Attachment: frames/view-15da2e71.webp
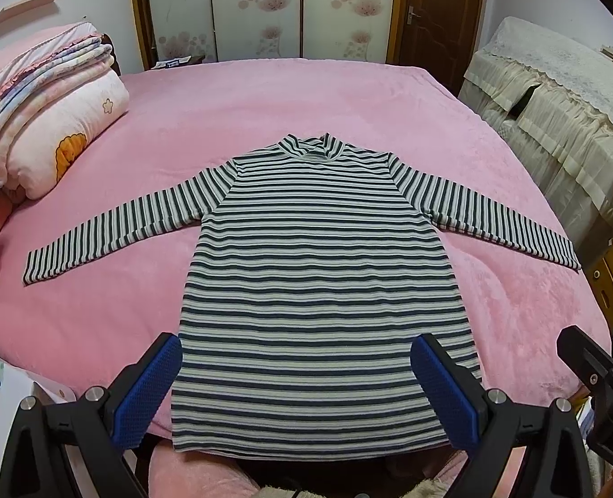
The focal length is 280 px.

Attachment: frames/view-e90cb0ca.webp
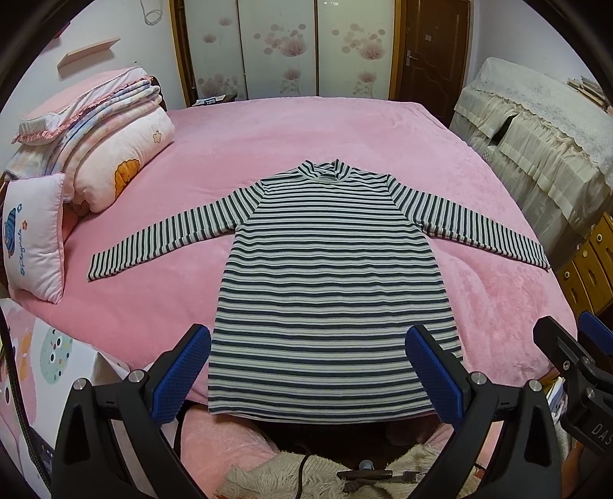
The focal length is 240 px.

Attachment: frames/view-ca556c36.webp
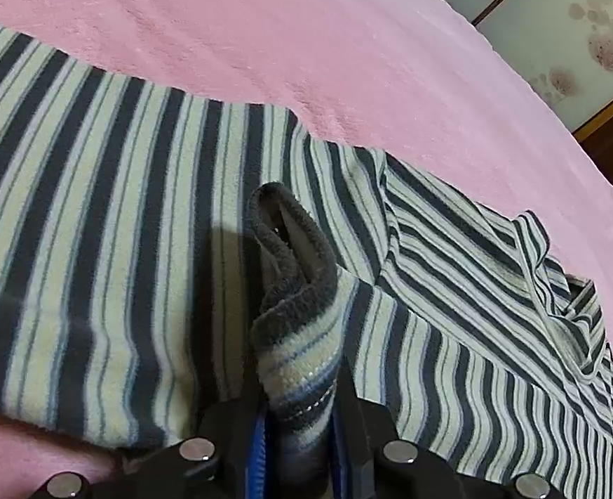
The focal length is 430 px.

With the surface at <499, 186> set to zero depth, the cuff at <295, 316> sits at -11 inches.
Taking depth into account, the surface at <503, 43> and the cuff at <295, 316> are 81 inches apart.
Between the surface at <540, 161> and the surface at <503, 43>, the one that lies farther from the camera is the surface at <503, 43>.
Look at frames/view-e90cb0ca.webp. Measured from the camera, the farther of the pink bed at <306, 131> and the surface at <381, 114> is the surface at <381, 114>.
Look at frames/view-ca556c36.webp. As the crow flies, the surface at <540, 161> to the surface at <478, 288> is 18 inches.
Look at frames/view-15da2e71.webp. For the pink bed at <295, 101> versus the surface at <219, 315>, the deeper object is the pink bed at <295, 101>.
